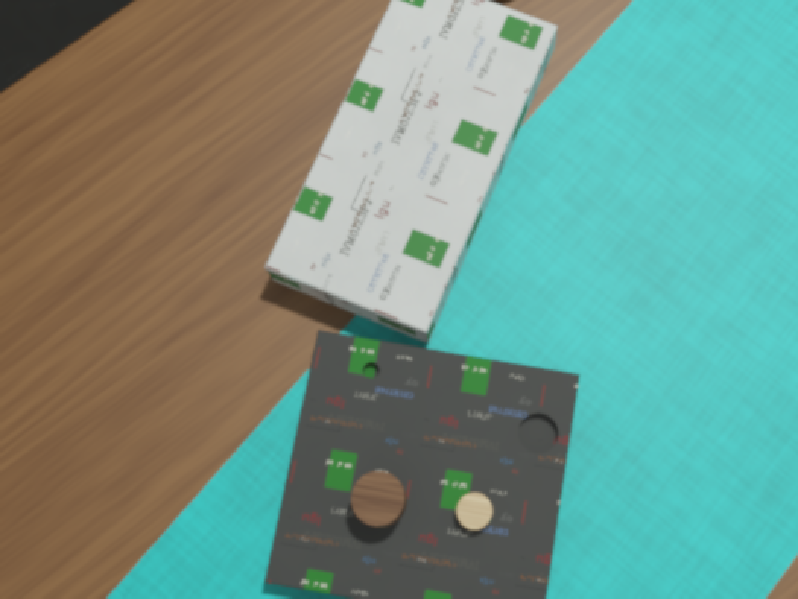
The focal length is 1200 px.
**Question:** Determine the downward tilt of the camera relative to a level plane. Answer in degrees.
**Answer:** 76

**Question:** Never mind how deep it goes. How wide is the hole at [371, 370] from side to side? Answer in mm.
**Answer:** 8

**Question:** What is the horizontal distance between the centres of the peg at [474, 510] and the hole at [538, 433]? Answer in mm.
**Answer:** 48

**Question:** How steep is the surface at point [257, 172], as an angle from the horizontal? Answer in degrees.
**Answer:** 0

